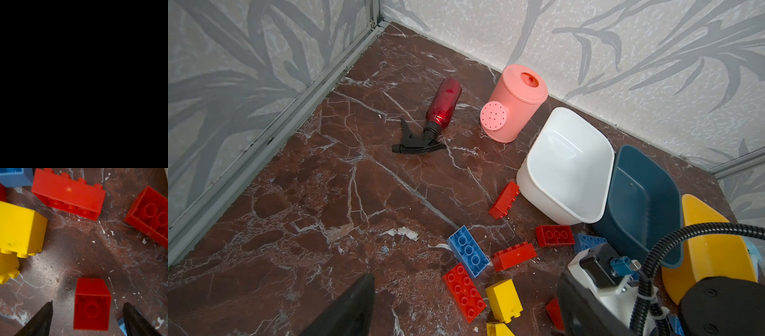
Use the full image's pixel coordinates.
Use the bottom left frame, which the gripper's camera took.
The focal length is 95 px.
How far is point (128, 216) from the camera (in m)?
0.10
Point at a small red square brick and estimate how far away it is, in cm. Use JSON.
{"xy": [92, 303], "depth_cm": 8.4}
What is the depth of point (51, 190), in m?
0.08
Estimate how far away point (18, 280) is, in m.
0.12
